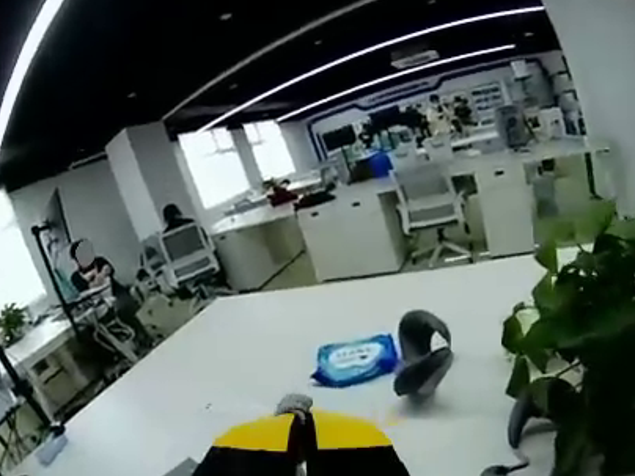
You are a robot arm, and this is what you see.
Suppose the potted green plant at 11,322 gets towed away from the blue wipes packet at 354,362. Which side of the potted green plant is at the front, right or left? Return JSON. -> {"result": "left"}
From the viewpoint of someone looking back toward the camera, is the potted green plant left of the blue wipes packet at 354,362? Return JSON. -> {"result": "no"}
